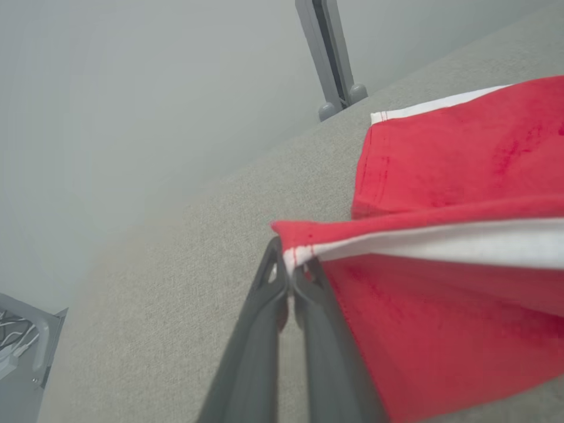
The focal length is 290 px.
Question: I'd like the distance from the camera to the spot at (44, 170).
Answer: 56.9 centimeters.

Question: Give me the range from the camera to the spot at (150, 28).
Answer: 47.0 centimeters.

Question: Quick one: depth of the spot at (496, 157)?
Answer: 20.4 centimeters.

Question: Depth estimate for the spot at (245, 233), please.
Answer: 27.4 centimeters.

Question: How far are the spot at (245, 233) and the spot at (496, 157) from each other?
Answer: 21.4 centimeters.

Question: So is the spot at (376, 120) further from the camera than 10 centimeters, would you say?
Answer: Yes.

